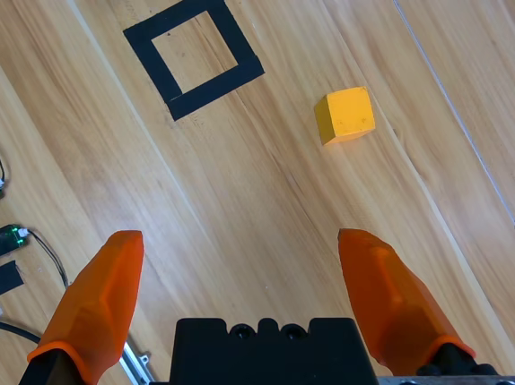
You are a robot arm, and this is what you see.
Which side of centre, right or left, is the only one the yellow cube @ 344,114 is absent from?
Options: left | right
left
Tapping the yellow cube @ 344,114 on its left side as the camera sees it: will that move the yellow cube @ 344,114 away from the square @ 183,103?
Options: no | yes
yes
